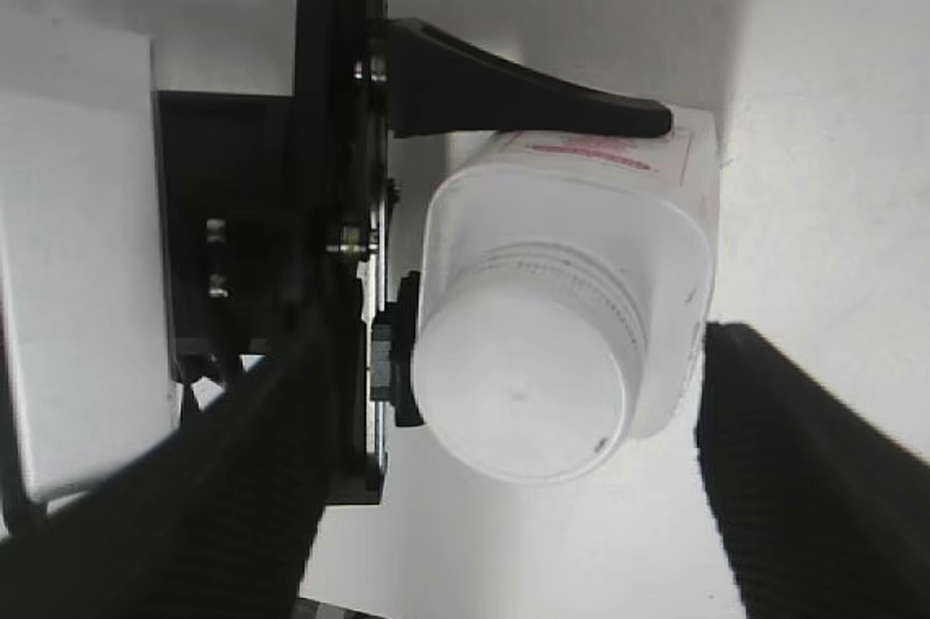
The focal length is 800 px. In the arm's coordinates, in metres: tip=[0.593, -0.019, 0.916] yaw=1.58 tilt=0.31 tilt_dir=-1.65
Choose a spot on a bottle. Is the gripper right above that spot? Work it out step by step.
Bottle: pixel (570, 243)
Where the gripper would land: (530, 359)
Error right in the image ≈ 0.002 m
Error up in the image ≈ 0.012 m
Image right, in the arm's axes = (cos(yaw), sin(yaw)) = (cos(1.58), sin(1.58)) = (-0.009, 1.000)
Image up, in the arm's axes = (-sin(yaw), cos(yaw)) = (-1.000, -0.009)
Move = error right × image right + error up × image up = 0.002 × (-0.009, 1.000) + 0.012 × (-1.000, -0.009) = (-0.012, 0.002) m
Target = tip + move = (0.593, -0.019) + (-0.012, 0.002) = (0.581, -0.017) m
Distance to move = √((-0.012)² + 0.002²) = 0.012 m
Lined up (within 0.02 m)? 0.012 < 0.02, so yes
